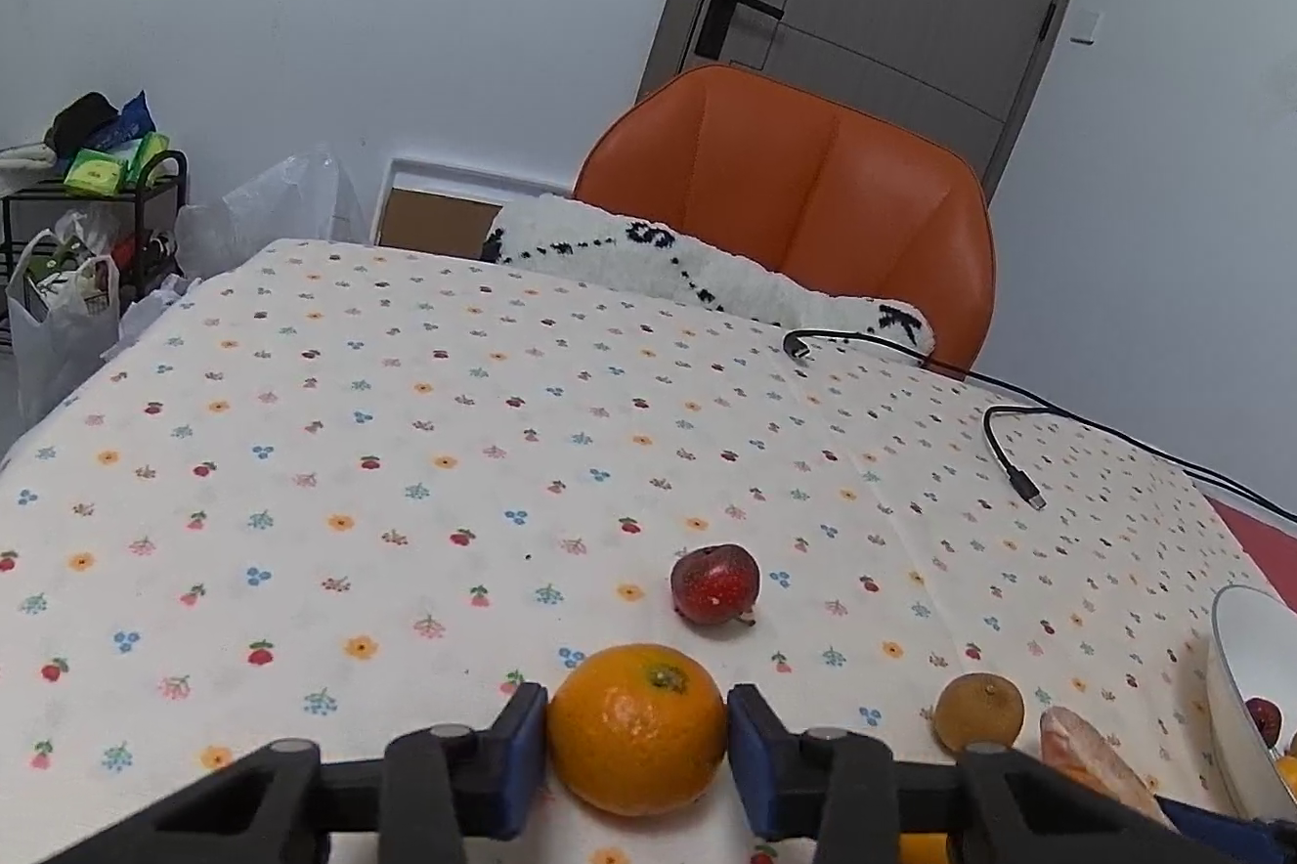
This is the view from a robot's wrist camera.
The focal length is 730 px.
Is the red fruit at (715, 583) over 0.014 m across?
Yes.

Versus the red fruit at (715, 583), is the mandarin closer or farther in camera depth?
Closer.

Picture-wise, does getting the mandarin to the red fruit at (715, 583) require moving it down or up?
Up.

